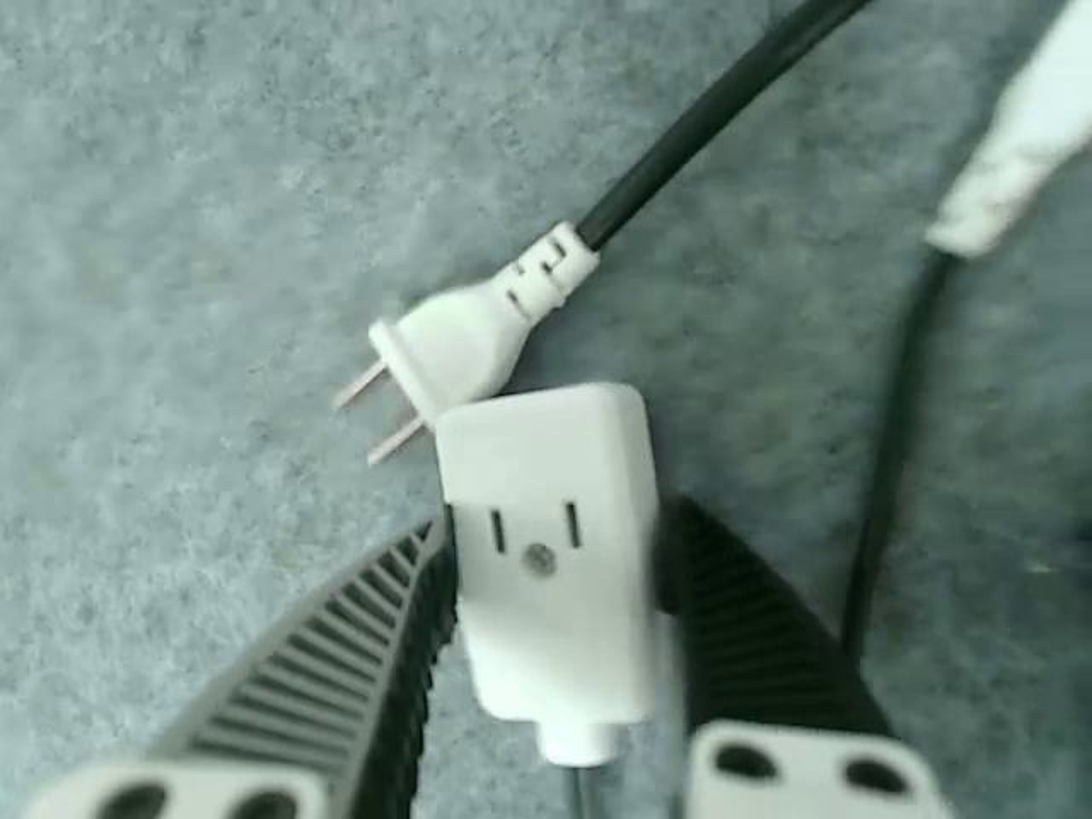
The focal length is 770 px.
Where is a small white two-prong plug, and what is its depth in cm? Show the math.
Pixel: (449, 354)
Opposite edges: (444, 292), (500, 388)
Size in pixels = √((500 − 444)² + (388 − 292)²) = 111 px
Actual size ≈ 1.8 cm
Depth = focal length × actual size / size in pixels = 770 × 1.8 / 111 = 12.5 cm
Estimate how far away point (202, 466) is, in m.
0.160
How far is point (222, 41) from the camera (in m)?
0.157
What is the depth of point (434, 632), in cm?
10.7
